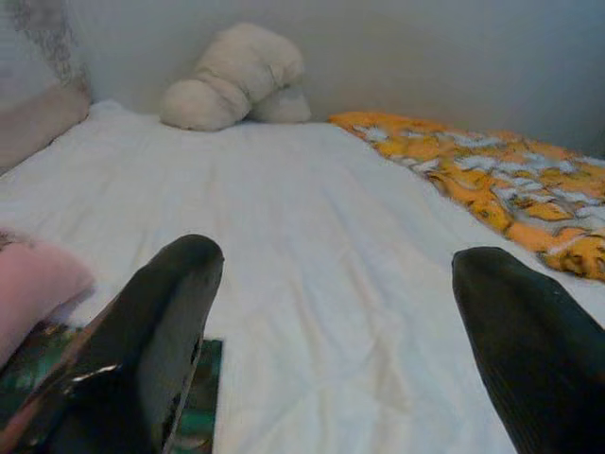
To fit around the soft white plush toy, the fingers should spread 250 mm.
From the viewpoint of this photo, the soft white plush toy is 1028 mm away.
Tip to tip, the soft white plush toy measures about 355 mm.
